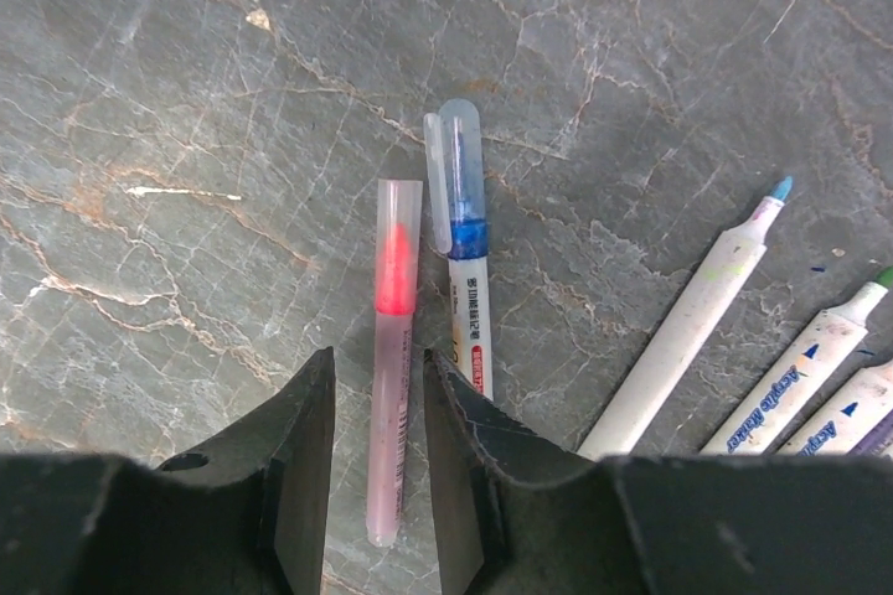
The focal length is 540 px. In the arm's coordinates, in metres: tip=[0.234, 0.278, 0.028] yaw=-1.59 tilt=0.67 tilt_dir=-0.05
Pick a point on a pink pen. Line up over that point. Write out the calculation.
Pink pen: at (396, 336)
Going straight down, the gripper lands at: (379, 346)
Offset right in the image ≈ 0.005 m
Offset up in the image ≈ 0.003 m
Image right, in the arm's axes = (cos(yaw), sin(yaw)) = (cos(-1.59), sin(-1.59)) = (-0.019, -1.000)
Image up, in the arm's axes = (-sin(yaw), cos(yaw)) = (1.000, -0.019)
Move = offset right × image right + offset up × image up = 0.005 × (-0.019, -1.000) + 0.003 × (1.000, -0.019) = (0.003, -0.005) m
Goal = tip + move = (0.234, 0.278) + (0.003, -0.005) = (0.237, 0.273) m
Distance to move = √(0.003² + (-0.005)²) = 0.006 m
Lined up before moving (within 0.02 m)? 0.006 < 0.02, so yes
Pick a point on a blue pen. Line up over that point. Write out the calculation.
Blue pen: at (466, 248)
Going straight down, the gripper lands at: (379, 346)
Offset right in the image ≈ 0.024 m
Offset up in the image ≈ 0.029 m
Image right, in the arm's axes = (cos(yaw), sin(yaw)) = (cos(-1.59), sin(-1.59)) = (-0.019, -1.000)
Image up, in the arm's axes = (-sin(yaw), cos(yaw)) = (1.000, -0.019)
Move = offset right × image right + offset up × image up = 0.024 × (-0.019, -1.000) + 0.029 × (1.000, -0.019) = (0.029, -0.025) m
Goal = tip + move = (0.234, 0.278) + (0.029, -0.025) = (0.263, 0.253) m
Distance to move = √(0.029² + (-0.025)²) = 0.038 m
Lined up before moving (within 0.02 m)? 0.038 ≥ 0.02, so no
